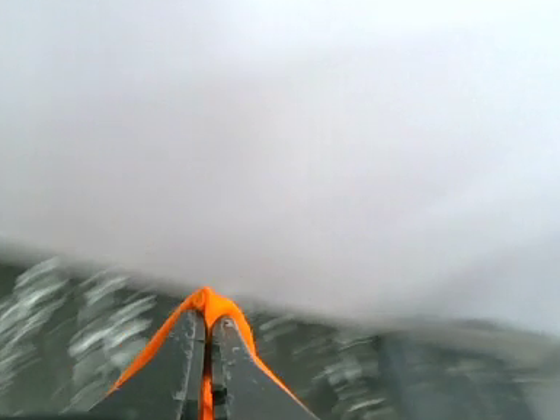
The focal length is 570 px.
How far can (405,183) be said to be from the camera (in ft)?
2.091

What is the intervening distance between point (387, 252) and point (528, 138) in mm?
205

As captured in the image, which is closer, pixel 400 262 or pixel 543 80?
pixel 543 80

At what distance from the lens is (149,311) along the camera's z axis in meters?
0.669

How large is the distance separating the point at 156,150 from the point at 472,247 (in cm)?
42.1

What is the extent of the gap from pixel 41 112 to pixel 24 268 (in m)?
0.206

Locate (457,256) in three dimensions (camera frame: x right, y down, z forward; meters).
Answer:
(0.226, 0.061, 0.754)

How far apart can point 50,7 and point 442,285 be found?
0.601 m

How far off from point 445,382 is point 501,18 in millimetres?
561

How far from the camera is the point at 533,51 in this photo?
537 millimetres

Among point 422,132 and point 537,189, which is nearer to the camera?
point 422,132

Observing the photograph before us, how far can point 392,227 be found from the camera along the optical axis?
0.690 m

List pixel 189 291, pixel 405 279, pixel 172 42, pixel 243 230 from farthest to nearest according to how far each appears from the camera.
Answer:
pixel 405 279 > pixel 189 291 > pixel 243 230 > pixel 172 42

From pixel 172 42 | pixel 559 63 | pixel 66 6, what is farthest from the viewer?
pixel 559 63

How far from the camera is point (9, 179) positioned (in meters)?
0.555

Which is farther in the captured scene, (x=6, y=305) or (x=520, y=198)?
(x=520, y=198)

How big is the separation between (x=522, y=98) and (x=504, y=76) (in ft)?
0.124

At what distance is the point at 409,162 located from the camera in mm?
614

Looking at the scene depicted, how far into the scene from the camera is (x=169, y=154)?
560mm

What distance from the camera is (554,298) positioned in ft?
2.840

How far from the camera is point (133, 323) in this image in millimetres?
646

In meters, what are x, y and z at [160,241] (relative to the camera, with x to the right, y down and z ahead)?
(-0.140, 0.038, 0.655)

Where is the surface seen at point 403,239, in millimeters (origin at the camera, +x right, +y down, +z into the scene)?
(149, 37, 710)
